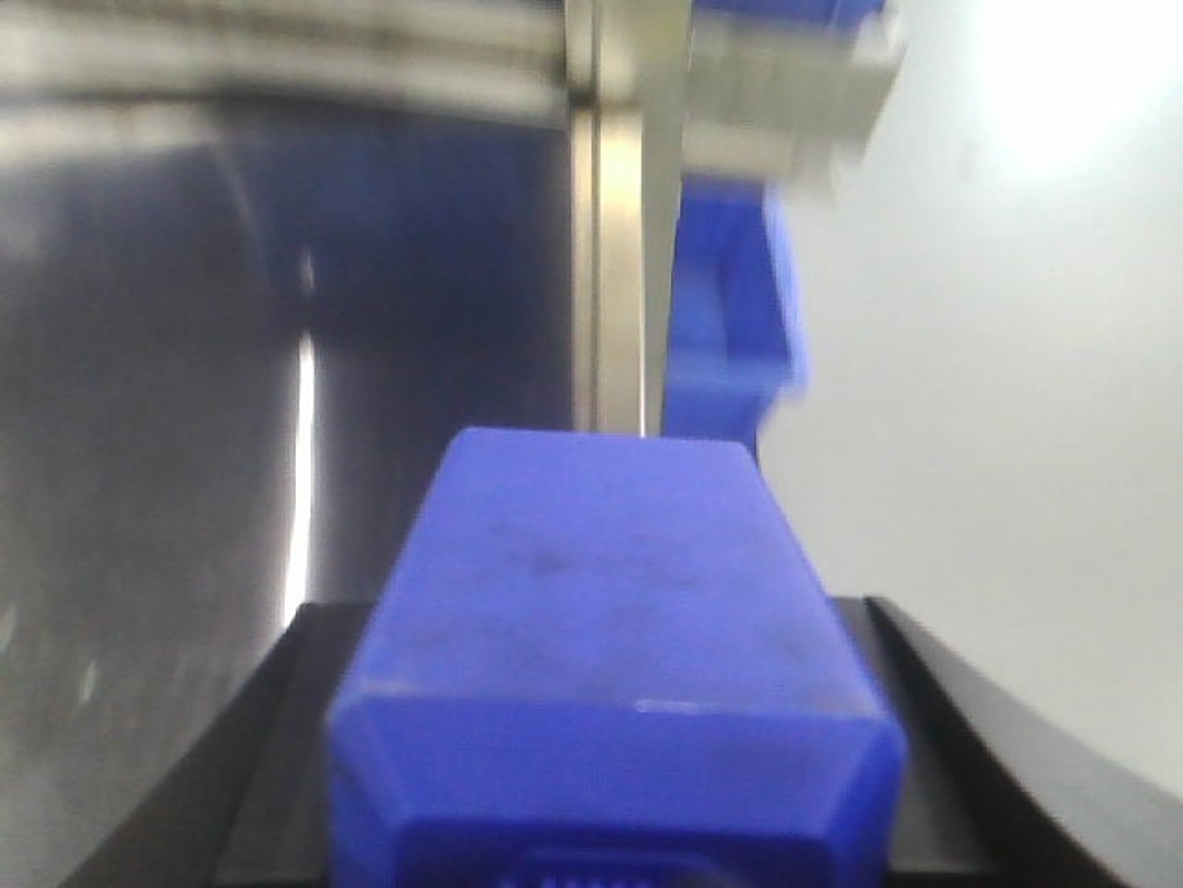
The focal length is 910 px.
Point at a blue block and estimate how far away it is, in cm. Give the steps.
Pixel: (610, 685)
Edge pixels: (355, 658), (858, 658)
Span in the image = 858 − 355 = 503 px
Real span ≈ 4.1 cm
Distance from the camera = focal length × real span / span in the image = 910 × 4.1 / 503 = 7.4 cm
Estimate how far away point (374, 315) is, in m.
0.410
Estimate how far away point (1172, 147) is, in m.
1.604
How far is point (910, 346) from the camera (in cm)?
132.8
